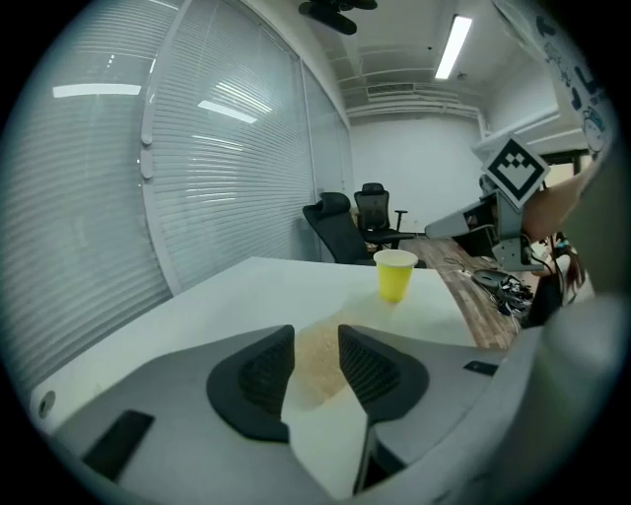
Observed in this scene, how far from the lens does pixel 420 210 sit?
2.734 metres

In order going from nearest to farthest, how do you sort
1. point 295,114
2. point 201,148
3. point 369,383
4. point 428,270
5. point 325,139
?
1. point 369,383
2. point 428,270
3. point 201,148
4. point 295,114
5. point 325,139

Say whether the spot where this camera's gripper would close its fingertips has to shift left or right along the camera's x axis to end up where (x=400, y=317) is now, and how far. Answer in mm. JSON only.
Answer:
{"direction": "right", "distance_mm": 126}

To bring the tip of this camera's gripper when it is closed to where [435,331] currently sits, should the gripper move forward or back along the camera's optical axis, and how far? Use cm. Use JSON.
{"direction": "forward", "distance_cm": 4.6}

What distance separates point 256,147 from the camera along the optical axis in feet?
1.958

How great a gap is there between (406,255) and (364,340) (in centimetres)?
20.0

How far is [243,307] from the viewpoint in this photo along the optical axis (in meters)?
0.267

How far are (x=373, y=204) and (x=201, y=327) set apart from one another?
2.188m

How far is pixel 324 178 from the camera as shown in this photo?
4.564 feet

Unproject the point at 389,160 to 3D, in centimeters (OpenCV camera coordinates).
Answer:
(160.9, -187.0, 265.8)

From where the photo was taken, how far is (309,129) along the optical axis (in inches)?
40.84

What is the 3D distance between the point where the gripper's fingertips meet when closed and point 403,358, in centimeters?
6.3

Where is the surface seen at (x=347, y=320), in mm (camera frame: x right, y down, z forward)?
(53, 110, 214)

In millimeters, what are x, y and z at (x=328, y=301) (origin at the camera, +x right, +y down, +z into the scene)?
(28, 97, 265)

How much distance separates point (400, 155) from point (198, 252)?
3639 millimetres

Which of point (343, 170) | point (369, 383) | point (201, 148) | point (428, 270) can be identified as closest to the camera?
point (369, 383)

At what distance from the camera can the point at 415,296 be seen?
23.5 cm

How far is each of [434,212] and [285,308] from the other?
3.646 metres

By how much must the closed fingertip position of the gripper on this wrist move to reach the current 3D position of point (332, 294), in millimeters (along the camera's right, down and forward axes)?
(30, 36, 175)

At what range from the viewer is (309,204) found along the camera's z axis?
113.7 centimetres

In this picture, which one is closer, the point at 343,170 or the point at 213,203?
the point at 213,203

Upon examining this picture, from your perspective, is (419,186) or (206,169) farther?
(419,186)

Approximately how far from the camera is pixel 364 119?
8.404 feet

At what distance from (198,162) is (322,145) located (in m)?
1.306

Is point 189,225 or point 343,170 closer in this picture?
point 189,225

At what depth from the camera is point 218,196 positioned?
18.31 inches

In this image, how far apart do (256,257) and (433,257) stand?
2432mm
